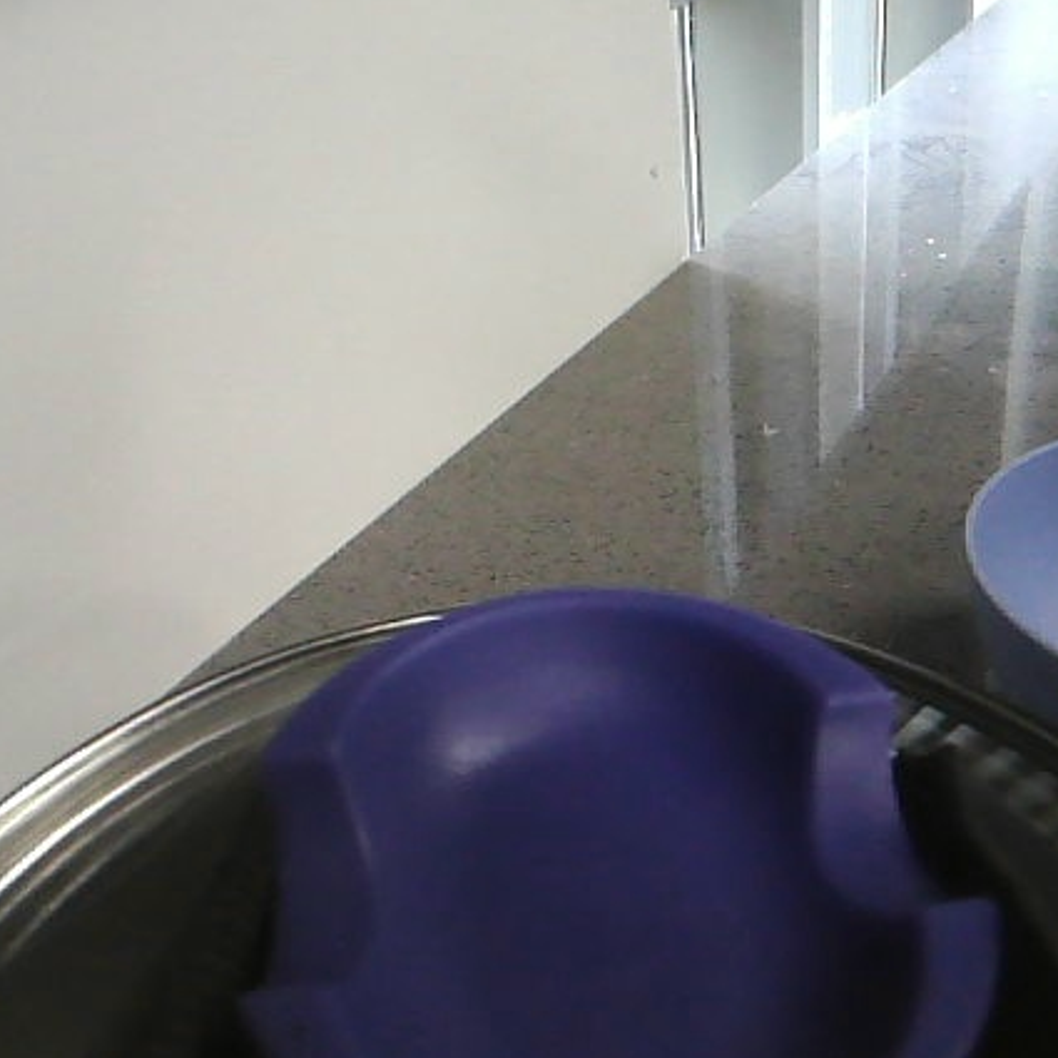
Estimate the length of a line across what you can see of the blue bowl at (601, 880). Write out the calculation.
Physical size ≈ 5.3 cm
Edges: (280, 861), (914, 861)
Size in pixels = 914 - 280 = 634 px
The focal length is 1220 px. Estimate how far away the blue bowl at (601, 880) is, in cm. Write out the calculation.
Depth = focal length × physical size / size in pixels = 1220 × 5.3 / 634 = 10.2 cm
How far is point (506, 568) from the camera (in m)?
0.480
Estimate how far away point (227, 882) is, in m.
0.102
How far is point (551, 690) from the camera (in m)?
0.120
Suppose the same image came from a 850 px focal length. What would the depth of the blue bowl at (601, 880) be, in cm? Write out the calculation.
Depth = focal length × physical size / size in pixels = 850 × 5.3 / 634 = 7.1 cm
